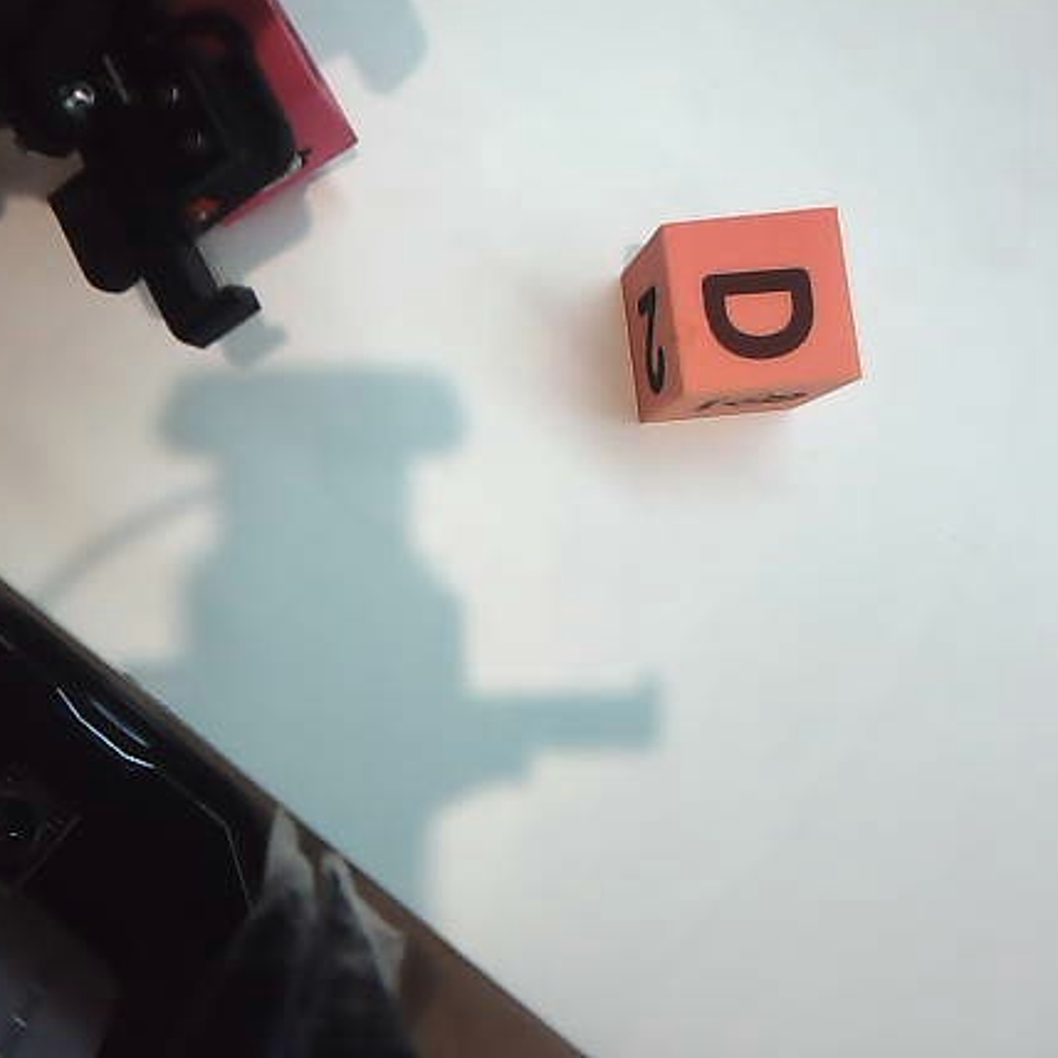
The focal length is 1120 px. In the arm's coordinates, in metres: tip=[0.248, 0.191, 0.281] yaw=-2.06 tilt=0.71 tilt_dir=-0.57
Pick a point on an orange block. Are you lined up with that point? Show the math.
Orange block: pixel (740, 315)
Where the gripper would land, going straight down: (342, 710)
Gap right in the picture ≈ 0.109 m
Gap up in the picture ≈ 0.114 m
Picture right, in the arm's axes = (cos(yaw), sin(yaw)) = (cos(-2.06), sin(-2.06)) = (-0.470, -0.883)
Picture up, in the arm's axes = (-sin(yaw), cos(yaw)) = (0.883, -0.470)
Move = gap right × picture right + gap up × picture up = 0.109 × (-0.470, -0.883) + 0.114 × (0.883, -0.470) = (0.049, -0.150) m
Goal = tip + move = (0.248, 0.191) + (0.049, -0.150) = (0.297, 0.041) m
Length of the move = √(0.049² + (-0.150)²) = 0.158 m
Lined up (within 0.02 m)? 0.158 ≥ 0.02, so no
